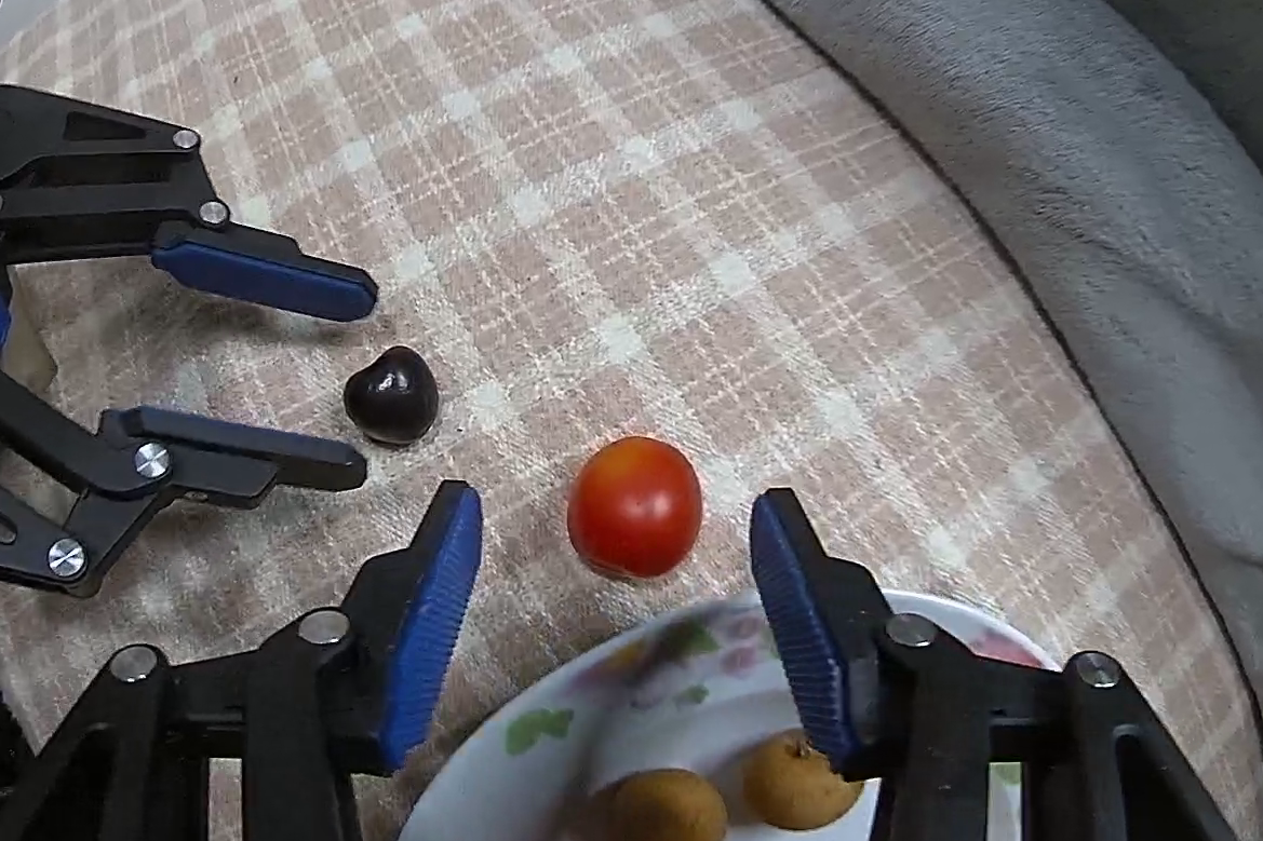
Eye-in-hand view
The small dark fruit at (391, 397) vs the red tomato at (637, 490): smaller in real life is the small dark fruit.
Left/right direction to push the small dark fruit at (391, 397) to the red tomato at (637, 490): right.
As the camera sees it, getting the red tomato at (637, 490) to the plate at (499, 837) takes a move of 1.2 in left, 3.0 in down and 1.0 in back.
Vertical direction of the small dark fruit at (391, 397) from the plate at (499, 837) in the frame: up
